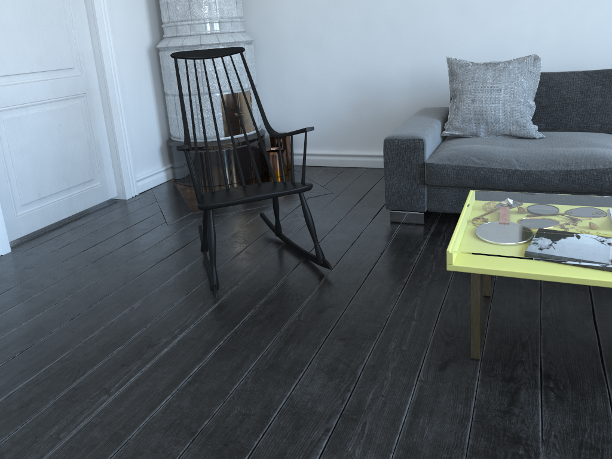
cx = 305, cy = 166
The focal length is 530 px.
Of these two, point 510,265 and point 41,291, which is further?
point 41,291

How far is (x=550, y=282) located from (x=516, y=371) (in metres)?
0.64

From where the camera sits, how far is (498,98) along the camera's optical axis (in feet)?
9.67

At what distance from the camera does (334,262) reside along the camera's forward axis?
2.46 meters

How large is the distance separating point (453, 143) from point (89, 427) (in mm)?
2247

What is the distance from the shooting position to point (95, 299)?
7.47ft

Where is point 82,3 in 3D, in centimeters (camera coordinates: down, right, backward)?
(-106, -145, -341)

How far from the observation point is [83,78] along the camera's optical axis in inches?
135

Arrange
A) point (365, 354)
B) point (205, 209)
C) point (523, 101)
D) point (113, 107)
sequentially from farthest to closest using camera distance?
point (113, 107) → point (523, 101) → point (205, 209) → point (365, 354)

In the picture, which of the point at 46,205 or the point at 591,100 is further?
the point at 46,205

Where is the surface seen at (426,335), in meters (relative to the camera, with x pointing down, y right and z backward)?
(0.59, 0.42, -1.83)

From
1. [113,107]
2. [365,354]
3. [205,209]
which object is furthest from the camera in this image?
[113,107]

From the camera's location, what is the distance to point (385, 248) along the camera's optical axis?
2.58 m

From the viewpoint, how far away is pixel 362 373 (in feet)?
5.42

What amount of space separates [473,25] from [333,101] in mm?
1143

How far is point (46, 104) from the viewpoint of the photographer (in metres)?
3.19

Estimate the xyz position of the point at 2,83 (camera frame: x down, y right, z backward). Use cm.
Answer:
(-46, -168, -292)

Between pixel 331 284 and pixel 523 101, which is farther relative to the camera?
pixel 523 101

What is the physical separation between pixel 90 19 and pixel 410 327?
2.83 m

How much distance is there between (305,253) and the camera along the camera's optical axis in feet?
8.23

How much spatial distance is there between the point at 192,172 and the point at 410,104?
2.11 m

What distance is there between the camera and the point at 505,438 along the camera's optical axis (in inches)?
53.2

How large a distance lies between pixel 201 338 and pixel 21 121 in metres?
1.91
